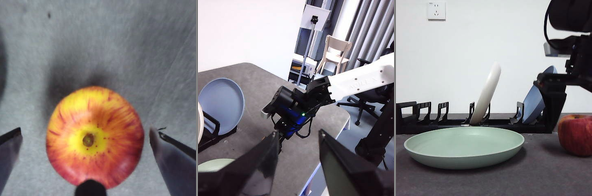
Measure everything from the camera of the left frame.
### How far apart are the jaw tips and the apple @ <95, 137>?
Roughly 15 mm

